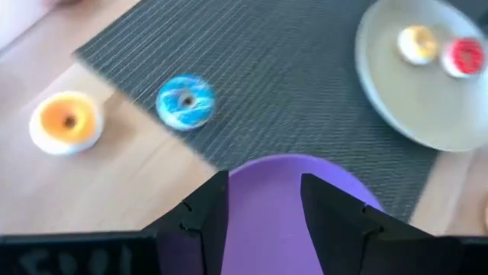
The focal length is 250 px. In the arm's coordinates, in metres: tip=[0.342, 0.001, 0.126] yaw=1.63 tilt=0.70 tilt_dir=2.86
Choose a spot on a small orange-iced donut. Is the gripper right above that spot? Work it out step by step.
Small orange-iced donut: at (66, 119)
Where the gripper would land: (220, 201)
Offset right in the image ≈ -0.131 m
Offset up in the image ≈ 0.061 m
Image right, in the arm's axes = (cos(yaw), sin(yaw)) = (cos(1.63), sin(1.63)) = (-0.059, 0.998)
Image up, in the arm's axes = (-sin(yaw), cos(yaw)) = (-0.998, -0.059)
Move = offset right · image right + offset up · image up = -0.131 · (-0.059, 0.998) + 0.061 · (-0.998, -0.059) = (-0.053, -0.134) m
New position = tip + move = (0.342, 0.001) + (-0.053, -0.134) = (0.289, -0.133) m
Length of the move = √((-0.053)² + (-0.134)²) = 0.144 m
Lined up (within 0.02 m)? 0.144 ≥ 0.02, so no
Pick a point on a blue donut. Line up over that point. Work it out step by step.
Blue donut: at (185, 100)
Where the gripper would land: (220, 201)
Offset right in the image ≈ -0.038 m
Offset up in the image ≈ 0.085 m
Image right, in the arm's axes = (cos(yaw), sin(yaw)) = (cos(1.63), sin(1.63)) = (-0.059, 0.998)
Image up, in the arm's axes = (-sin(yaw), cos(yaw)) = (-0.998, -0.059)
Move = offset right · image right + offset up · image up = -0.038 · (-0.059, 0.998) + 0.085 · (-0.998, -0.059) = (-0.083, -0.043) m
New position = tip + move = (0.342, 0.001) + (-0.083, -0.043) = (0.259, -0.042) m
Length of the move = √((-0.083)² + (-0.043)²) = 0.093 m
Lined up to begin with (within 0.02 m)? 0.093 ≥ 0.02, so no
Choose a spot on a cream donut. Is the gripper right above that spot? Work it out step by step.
Cream donut: at (417, 43)
Where the gripper would land: (220, 201)
Offset right in the image ≈ 0.233 m
Offset up in the image ≈ 0.191 m
Image right, in the arm's axes = (cos(yaw), sin(yaw)) = (cos(1.63), sin(1.63)) = (-0.059, 0.998)
Image up, in the arm's axes = (-sin(yaw), cos(yaw)) = (-0.998, -0.059)
Move = offset right · image right + offset up · image up = 0.233 · (-0.059, 0.998) + 0.191 · (-0.998, -0.059) = (-0.204, 0.221) m
New position = tip + move = (0.342, 0.001) + (-0.204, 0.221) = (0.138, 0.222) m
Length of the move = √((-0.204)² + 0.221²) = 0.301 m
Lined up (within 0.02 m)? 0.301 ≥ 0.02, so no
